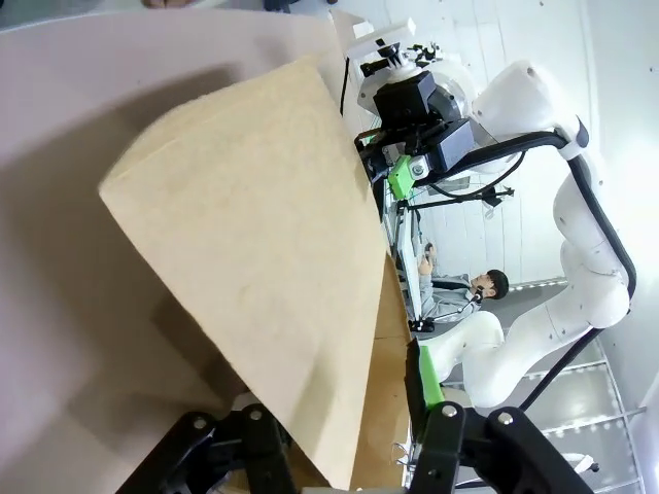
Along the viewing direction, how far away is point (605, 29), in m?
Maybe 1.793 metres.
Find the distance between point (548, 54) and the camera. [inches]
That's 89.3 inches.
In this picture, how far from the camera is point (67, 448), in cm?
Maybe 11.2 centimetres.
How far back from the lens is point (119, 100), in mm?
It's roughly 164 millimetres from the lens.
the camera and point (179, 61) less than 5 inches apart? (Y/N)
N.
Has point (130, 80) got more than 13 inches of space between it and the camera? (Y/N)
N.
